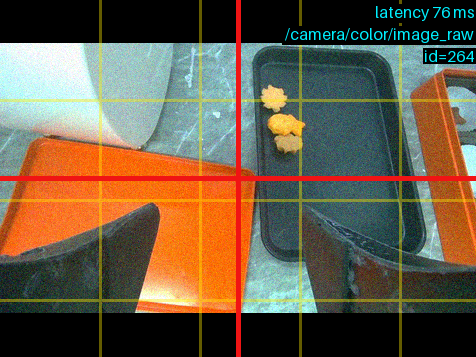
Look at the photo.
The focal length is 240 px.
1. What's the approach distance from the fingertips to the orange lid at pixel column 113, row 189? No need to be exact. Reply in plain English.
The gripper's remaining advance to be level with the orange lid at pixel column 113, row 189 is 12 centimetres.
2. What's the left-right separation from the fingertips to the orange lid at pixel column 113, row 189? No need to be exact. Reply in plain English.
The arm's lateral step to align the jaws with the orange lid at pixel column 113, row 189 is 17 centimetres to the left.
